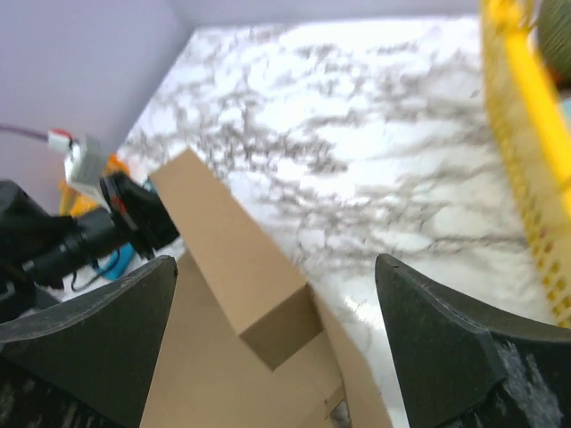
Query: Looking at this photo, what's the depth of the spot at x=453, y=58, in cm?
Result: 54.8 cm
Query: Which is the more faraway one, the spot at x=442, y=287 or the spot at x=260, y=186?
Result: the spot at x=260, y=186
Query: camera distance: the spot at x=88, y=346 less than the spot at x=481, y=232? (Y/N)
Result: Y
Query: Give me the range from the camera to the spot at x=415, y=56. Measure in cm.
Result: 58.0 cm
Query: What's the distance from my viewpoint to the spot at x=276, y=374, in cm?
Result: 43.8 cm
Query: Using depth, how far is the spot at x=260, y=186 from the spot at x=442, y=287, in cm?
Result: 49.4 cm
